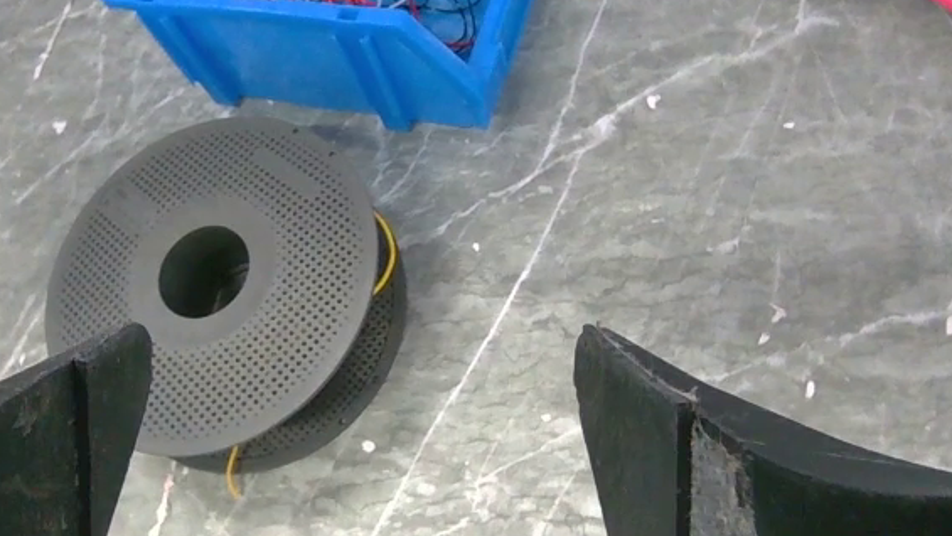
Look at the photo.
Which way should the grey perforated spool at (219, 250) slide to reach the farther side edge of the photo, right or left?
right
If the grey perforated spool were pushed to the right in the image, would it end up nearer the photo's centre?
yes
